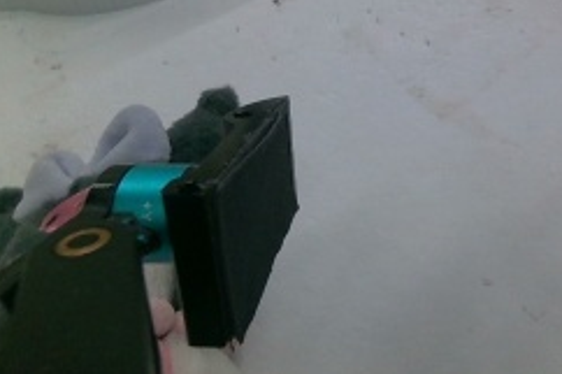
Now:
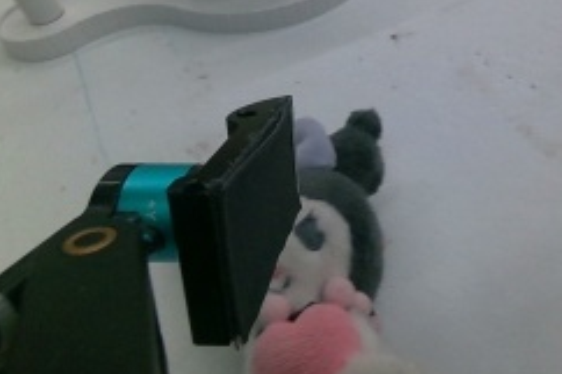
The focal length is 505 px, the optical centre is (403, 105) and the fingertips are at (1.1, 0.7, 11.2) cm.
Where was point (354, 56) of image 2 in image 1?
[230, 27]
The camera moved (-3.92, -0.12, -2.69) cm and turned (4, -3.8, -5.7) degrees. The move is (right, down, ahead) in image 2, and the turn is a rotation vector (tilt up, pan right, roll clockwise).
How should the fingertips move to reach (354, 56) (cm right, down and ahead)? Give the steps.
Same point in image 1: (230, 27)
Lens distortion: small
With the camera's turn undone = (230, 27) rotated by (-4, 3.8, 5.7) degrees = (275, 49)
Disparity in x = 275 − 354 = -79 px
Pixels from centre = 275 − 403 = -128 px
Depth = (focal length × move right − pixels from centre × move ahead) ÷ disparity = (505 × (-3.92) − (-128) × (-2.69)) ÷ (-79) = (-1979.6 − 344.32) ÷ (-79) = -2323.92 ÷ (-79) = 29.4 cm
Right of the camera = (x − centre x) × depth ÷ focal length = (354 − 403) × 29.4 ÷ 505 = -2.9 cm
Down from the camera = (y − centre y) × depth ÷ focal length = (56 − 105) × 29.4 ÷ 505 = -2.9 cm
Offset = (right, down, depth) − fingertips = (-2.9, -2.9, 29.4) − (1.1, 0.7, 11.2) = (-4.0, -3.6, 18.2) cm
Would closing now pinch that exact spot? no
